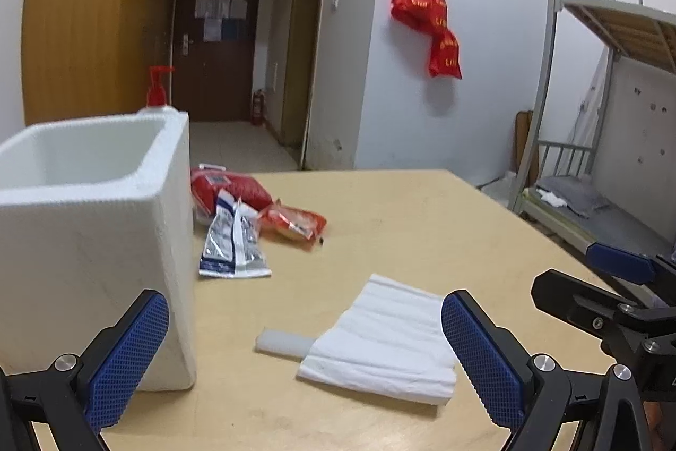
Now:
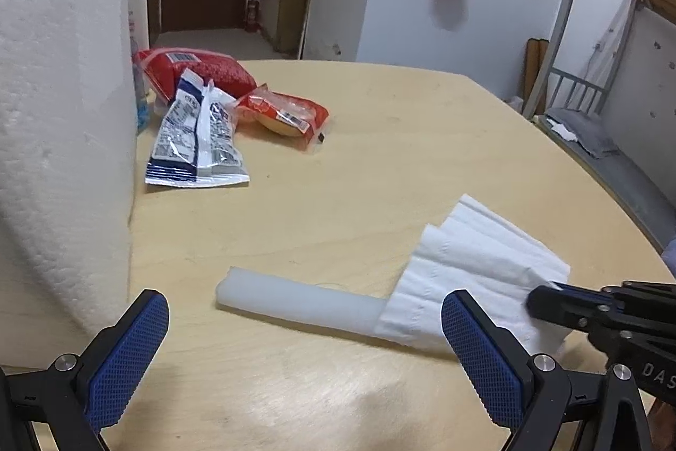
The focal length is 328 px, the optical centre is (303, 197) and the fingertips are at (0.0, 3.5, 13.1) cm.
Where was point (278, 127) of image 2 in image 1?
[290, 234]
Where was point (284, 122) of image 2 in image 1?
[294, 231]
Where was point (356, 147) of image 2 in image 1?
[348, 246]
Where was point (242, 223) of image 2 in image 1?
[269, 302]
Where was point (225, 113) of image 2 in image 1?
[251, 224]
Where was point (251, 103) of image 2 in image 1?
[270, 217]
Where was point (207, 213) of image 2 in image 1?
[244, 296]
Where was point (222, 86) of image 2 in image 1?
[248, 202]
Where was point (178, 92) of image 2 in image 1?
[217, 208]
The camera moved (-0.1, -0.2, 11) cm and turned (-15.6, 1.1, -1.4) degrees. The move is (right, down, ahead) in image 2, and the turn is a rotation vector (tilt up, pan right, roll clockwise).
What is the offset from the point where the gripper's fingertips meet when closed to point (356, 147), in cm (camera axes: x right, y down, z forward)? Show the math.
Match in image 1: (348, 246)
Lens distortion: small
With the camera's turn undone = (348, 246) rotated by (15.6, -1.1, 1.4) degrees = (341, 157)
Shift in x = 341 - 356 = -15 px
Pixels from centre = 341 - 303 = 38 px
Depth = (focal length · move right - pixels from centre · move ahead) / shift = (328 · (-0.1) - 38 · 11) / (-15) = (-32.8 - 418) / (-15) = -450.8 / (-15) = 30.1 cm
Right of the camera = (x - centre x) · depth / focal length = (356 - 303) · 30.1 / 328 = 4.9 cm
Down from the camera = (y - centre y) · depth / focal length = (147 - 197) · 30.1 / 328 = -4.6 cm
Offset = (right, down, depth) - fingertips = (4.9, -4.6, 30.1) - (0.0, 3.5, 13.1) = (4.9, -8.1, 17.0) cm
If I closed now, would that point be between the fingertips? no
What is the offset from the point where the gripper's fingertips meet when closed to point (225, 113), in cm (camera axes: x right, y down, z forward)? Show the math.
Match in image 1: (251, 224)
Lens distortion: too large to triangulate
Depth by eye ≈ 27.9 cm
Right of the camera ≈ -6.9 cm
Down from the camera ≈ -7.4 cm
Offset = (right, down, depth) - fingertips = (-6.9, -7.4, 27.9) - (0.0, 3.5, 13.1) = (-6.9, -10.9, 14.8) cm
If I closed now, would that point be between the fingertips? no
